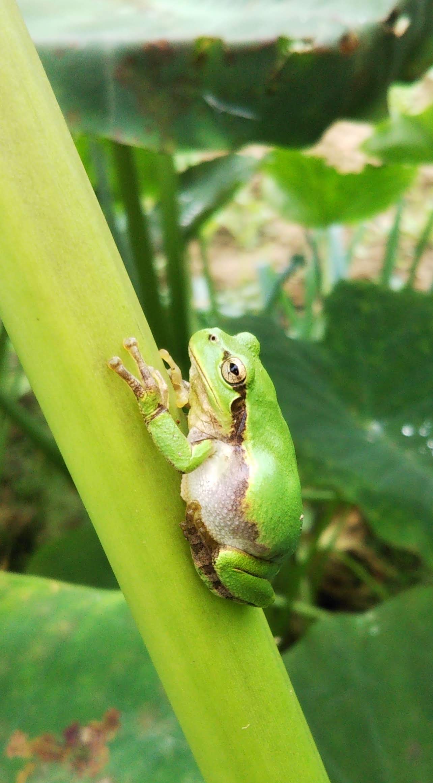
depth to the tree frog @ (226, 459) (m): 0.097
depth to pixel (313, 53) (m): 0.138
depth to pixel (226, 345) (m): 0.101
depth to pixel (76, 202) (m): 0.066
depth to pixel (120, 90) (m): 0.135
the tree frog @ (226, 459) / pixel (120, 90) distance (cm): 7.1
